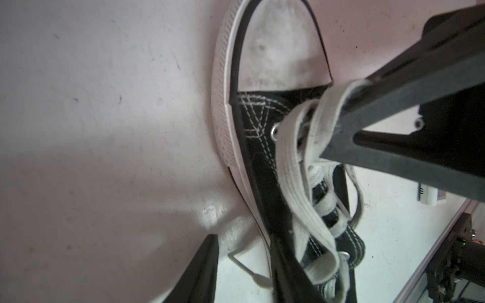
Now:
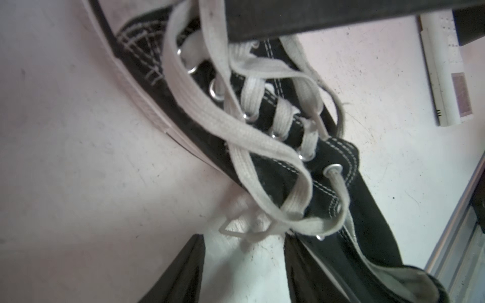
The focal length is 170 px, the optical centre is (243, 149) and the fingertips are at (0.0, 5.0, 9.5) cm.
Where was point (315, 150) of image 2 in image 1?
[339, 237]
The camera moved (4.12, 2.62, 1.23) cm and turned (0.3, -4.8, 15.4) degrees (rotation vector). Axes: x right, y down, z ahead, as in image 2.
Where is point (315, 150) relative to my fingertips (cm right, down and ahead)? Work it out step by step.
In image 1: (339, 237)
Lens distortion: small
Corrected for the turn = (339, 237) rotated by (-0.3, 4.8, -15.4) degrees = (381, 211)
Shift in x = 381 - 315 = 66 px
Pixels from centre = 381 - 243 = 138 px
Depth = (focal length * move right - pixels from centre * move ahead) / shift = (170 * 4.12 - 138 * 1.23) / 66 = (700.4 - 169.74) / 66 = 530.66 / 66 = 8.0 cm
Right of the camera = (x - centre x) * depth / focal length = (315 - 243) * 8.0 / 170 = 3.4 cm
Down from the camera = (y - centre y) * depth / focal length = (150 - 149) * 8.0 / 170 = 0.0 cm
Offset = (right, down, depth) - fingertips = (3.4, 0.0, 8.0) - (0.0, 5.0, 9.5) = (3.4, -5.0, -1.5) cm
If I closed now, would that point be between the fingertips? no
